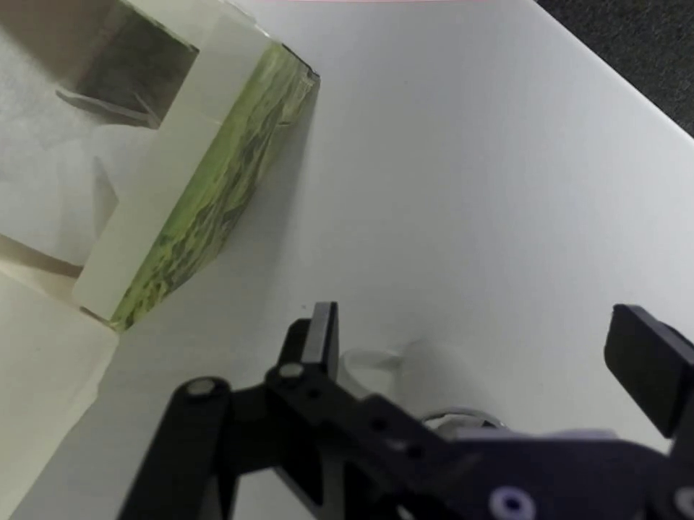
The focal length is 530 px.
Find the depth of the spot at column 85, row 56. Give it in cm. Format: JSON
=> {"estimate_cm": 24.1}
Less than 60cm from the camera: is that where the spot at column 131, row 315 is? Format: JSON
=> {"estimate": true}
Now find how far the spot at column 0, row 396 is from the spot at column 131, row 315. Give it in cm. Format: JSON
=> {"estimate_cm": 5.7}
